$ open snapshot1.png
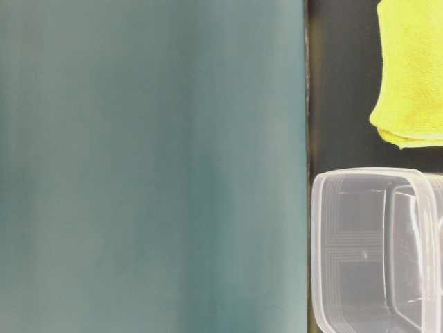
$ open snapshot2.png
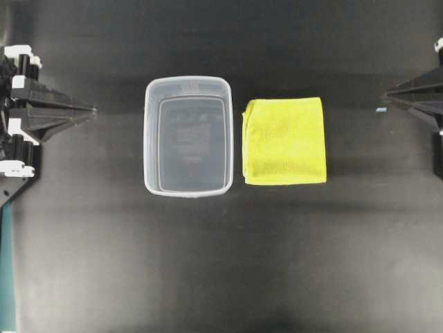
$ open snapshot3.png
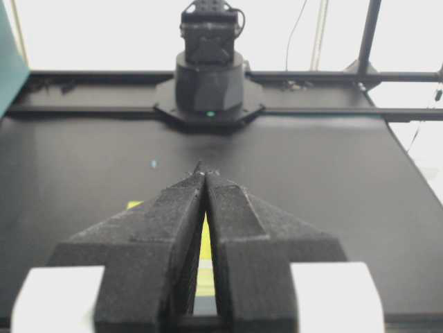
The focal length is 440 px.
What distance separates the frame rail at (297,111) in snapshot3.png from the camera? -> About 33.0 in
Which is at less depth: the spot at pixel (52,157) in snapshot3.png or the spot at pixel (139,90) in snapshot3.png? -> The spot at pixel (52,157) in snapshot3.png
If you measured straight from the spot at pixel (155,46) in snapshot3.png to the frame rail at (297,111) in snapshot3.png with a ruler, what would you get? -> About 23.5 in
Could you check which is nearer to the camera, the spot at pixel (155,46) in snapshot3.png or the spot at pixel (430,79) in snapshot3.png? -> The spot at pixel (430,79) in snapshot3.png
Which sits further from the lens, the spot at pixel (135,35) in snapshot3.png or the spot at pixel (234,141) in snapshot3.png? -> The spot at pixel (135,35) in snapshot3.png
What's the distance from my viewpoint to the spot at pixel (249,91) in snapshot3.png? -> About 34.5 in
